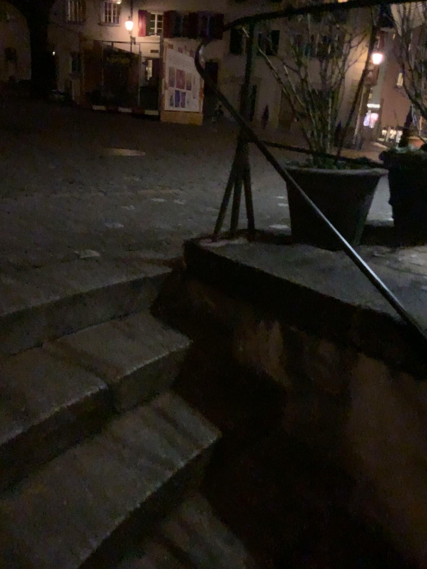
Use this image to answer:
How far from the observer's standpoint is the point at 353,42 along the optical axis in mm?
1850

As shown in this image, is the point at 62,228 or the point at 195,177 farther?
the point at 195,177

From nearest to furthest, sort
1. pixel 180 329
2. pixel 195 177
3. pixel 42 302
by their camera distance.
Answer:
pixel 42 302
pixel 180 329
pixel 195 177

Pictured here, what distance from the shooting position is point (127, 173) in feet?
14.3

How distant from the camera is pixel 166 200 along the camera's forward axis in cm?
335

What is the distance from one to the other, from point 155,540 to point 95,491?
235 mm

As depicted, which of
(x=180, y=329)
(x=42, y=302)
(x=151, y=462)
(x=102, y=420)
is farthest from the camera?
(x=180, y=329)

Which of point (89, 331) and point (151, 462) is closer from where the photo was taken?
point (151, 462)

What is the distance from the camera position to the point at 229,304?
6.47ft

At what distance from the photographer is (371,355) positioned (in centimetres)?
148

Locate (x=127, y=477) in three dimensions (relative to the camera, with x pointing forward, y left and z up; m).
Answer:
(1.33, 0.24, -0.56)

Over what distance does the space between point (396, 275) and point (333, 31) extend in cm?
102

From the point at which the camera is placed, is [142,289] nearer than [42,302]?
No

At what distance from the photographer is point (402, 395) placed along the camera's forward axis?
4.69 ft

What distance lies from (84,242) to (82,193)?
1.28 meters

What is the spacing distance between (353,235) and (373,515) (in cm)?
116

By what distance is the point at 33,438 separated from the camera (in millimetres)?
1262

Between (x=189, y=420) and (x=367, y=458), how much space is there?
1.99ft

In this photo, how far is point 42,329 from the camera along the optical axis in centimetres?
163

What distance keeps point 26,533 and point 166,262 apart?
121 centimetres

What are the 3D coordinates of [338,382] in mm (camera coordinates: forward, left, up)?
(1608, -429, -356)

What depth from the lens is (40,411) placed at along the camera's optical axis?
4.30 feet

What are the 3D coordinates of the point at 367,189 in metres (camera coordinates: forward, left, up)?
(2.07, -0.68, 0.39)
